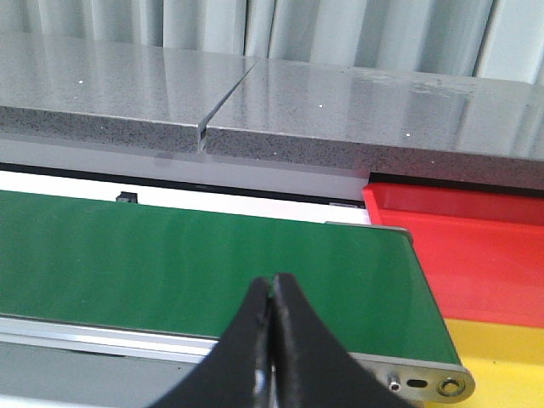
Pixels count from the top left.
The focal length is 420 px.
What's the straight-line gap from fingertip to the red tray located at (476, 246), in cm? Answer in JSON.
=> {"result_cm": 43.2}
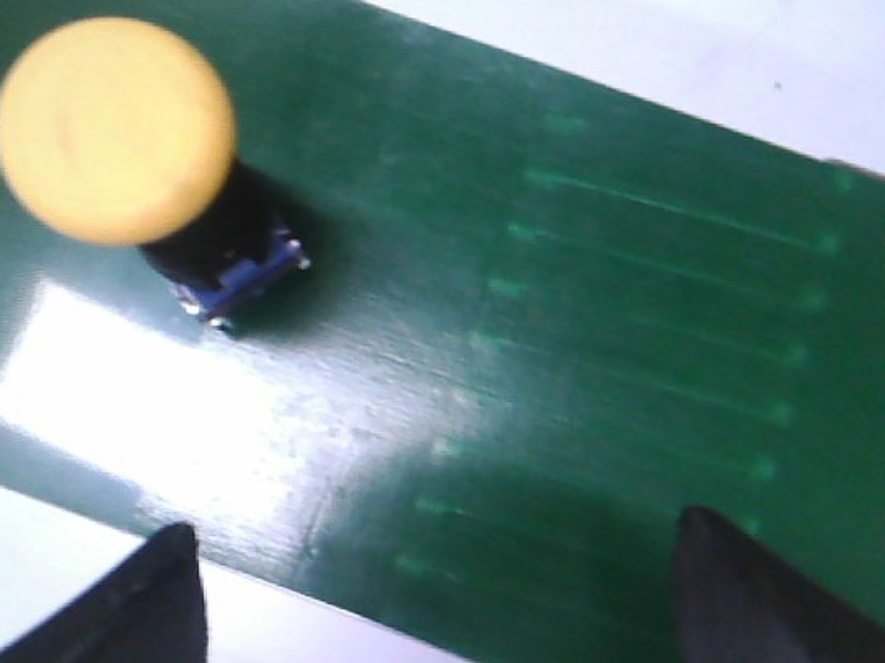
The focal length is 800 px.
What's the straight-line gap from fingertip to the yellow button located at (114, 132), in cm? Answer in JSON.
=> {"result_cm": 8.5}
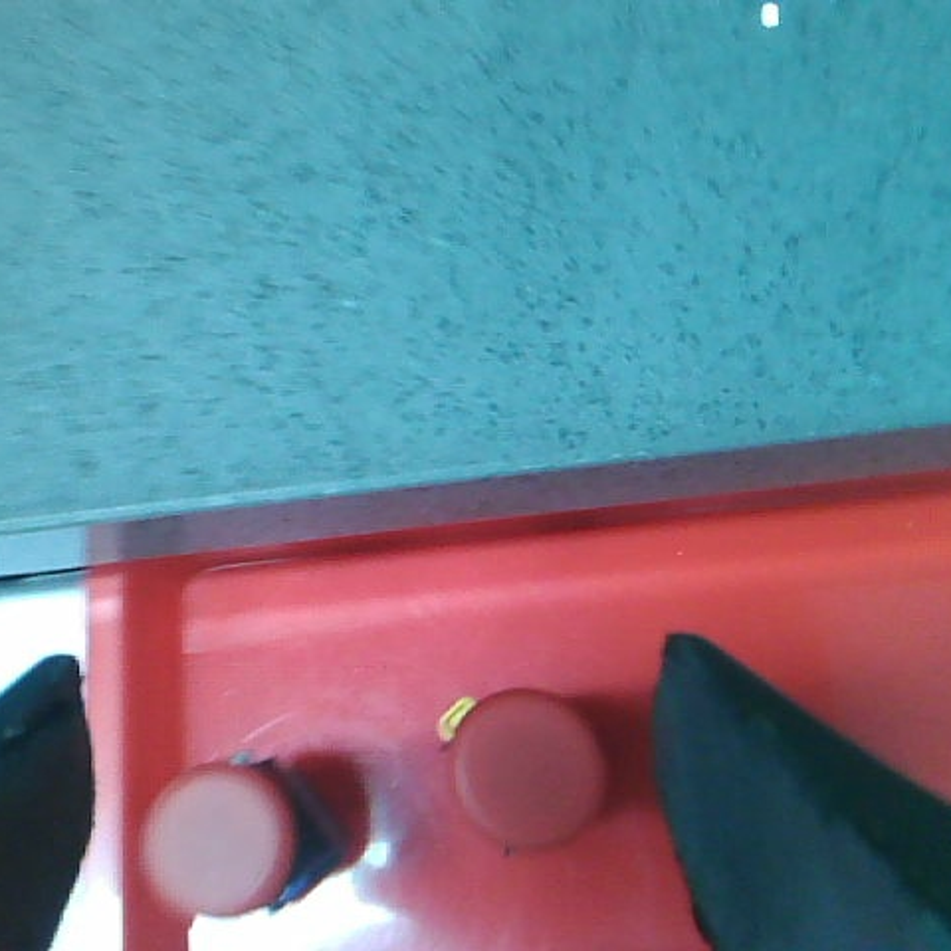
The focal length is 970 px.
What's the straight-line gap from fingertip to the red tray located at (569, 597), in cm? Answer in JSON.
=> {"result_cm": 20.7}
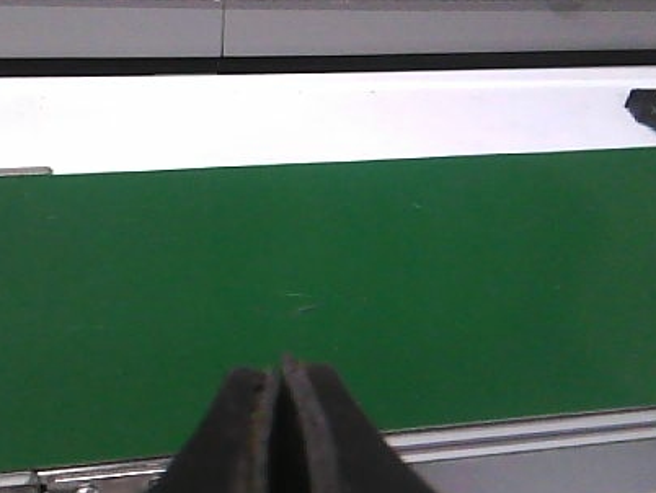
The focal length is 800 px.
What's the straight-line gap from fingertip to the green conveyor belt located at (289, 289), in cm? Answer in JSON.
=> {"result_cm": 22.0}
